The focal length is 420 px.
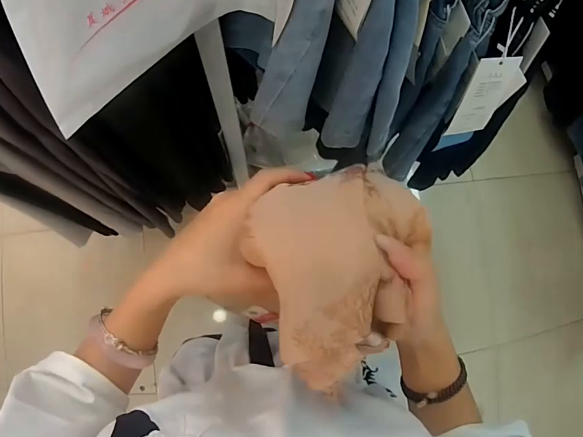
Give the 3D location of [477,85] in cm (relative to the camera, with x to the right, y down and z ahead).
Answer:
(22.0, -15.2, 43.7)

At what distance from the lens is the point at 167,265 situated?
298 millimetres

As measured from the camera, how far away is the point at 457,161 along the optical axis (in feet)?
2.099

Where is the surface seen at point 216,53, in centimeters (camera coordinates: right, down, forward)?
(-10.6, -24.7, 58.5)

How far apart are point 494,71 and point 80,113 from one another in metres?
0.444

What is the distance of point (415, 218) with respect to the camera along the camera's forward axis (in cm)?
26.0

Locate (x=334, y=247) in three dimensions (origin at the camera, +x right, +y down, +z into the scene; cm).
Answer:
(2.4, 1.6, 23.9)

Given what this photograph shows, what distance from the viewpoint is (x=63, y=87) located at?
303 mm

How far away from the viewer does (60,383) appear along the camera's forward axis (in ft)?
0.929

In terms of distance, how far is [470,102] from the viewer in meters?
0.461

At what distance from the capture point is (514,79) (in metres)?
0.450

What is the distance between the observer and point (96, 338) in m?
0.310

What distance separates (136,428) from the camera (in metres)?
0.233
